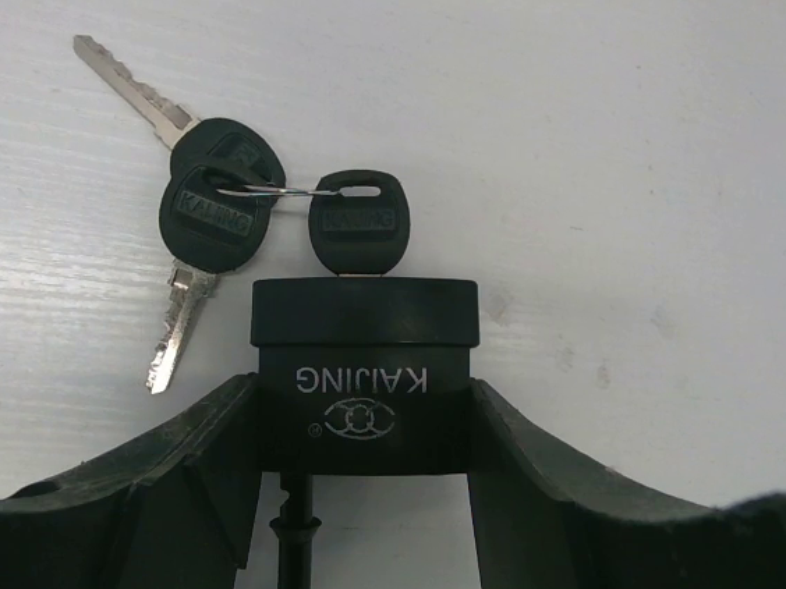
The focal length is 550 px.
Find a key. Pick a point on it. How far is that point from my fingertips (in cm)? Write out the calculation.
Where the fingertips would meet: at (365, 385), depth ≈ 15.0 cm
Key: at (358, 230), depth ≈ 14.1 cm
Forward = object depth - fingertip depth = 14.1 - 15.0 = -0.9 cm
Right of the fingertips ≈ -0.1 cm
Down from the fingertips ≈ -4.1 cm
Straight-line distance = √(forward² + right² + down²) = √((-0.9)² + (-0.1)² + (-4.1)²) = 4.2 cm
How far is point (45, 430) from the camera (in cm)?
13.9
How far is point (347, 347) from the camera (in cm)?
12.7
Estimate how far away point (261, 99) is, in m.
0.152
